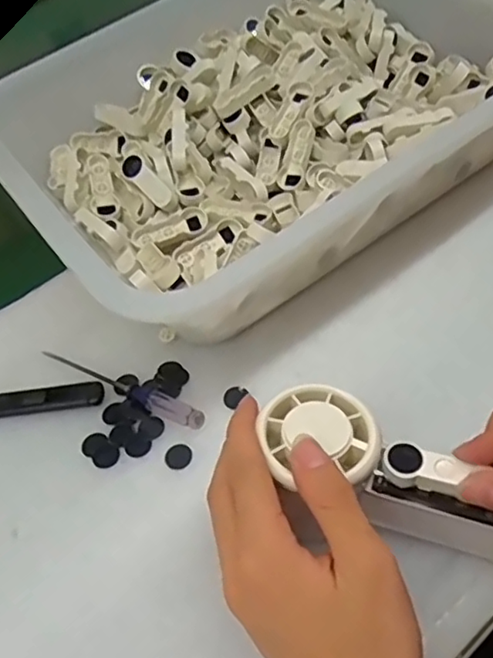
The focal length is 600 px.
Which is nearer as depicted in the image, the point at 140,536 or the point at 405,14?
the point at 140,536

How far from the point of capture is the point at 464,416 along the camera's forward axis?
0.32m

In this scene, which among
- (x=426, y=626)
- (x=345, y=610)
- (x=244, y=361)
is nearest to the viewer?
(x=345, y=610)

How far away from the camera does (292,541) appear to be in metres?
0.23

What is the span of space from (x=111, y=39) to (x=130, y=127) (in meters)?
0.11

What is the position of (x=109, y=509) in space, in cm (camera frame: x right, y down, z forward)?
(-7.4, 9.8, 33.0)

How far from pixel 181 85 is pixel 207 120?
0.095ft

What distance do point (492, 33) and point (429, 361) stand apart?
252 millimetres

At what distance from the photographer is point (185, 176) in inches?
16.62

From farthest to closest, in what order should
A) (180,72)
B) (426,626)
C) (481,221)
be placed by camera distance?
1. (180,72)
2. (481,221)
3. (426,626)

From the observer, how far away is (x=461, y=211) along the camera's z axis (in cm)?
42.1

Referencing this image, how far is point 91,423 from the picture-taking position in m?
0.36

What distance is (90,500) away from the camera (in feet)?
1.10

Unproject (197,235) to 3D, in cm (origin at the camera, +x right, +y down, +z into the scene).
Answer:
(-3.1, -6.1, 40.1)

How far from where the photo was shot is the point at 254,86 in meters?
0.45

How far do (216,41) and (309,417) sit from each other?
32.7 cm

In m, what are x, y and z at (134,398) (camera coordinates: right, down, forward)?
(-0.065, 0.041, 0.359)

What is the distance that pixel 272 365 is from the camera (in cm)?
36.9

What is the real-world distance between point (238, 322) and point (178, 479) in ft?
0.32

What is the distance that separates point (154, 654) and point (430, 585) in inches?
5.26

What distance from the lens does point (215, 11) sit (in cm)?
53.2

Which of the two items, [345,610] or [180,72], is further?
[180,72]

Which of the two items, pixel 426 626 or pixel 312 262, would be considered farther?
pixel 312 262
